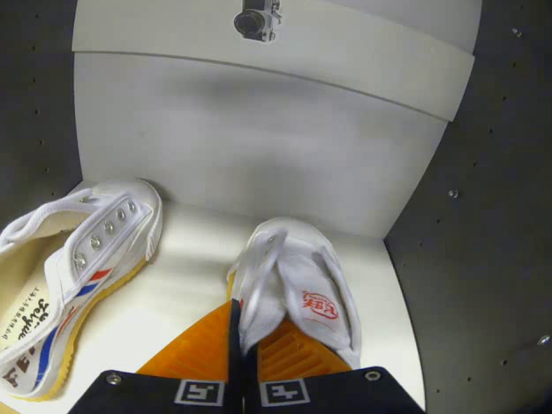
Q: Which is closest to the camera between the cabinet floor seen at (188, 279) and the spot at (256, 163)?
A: the cabinet floor seen at (188, 279)
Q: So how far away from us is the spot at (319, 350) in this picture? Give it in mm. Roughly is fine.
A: 100 mm
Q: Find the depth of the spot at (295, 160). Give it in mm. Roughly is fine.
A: 242 mm
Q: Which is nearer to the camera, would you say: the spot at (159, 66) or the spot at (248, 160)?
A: the spot at (159, 66)
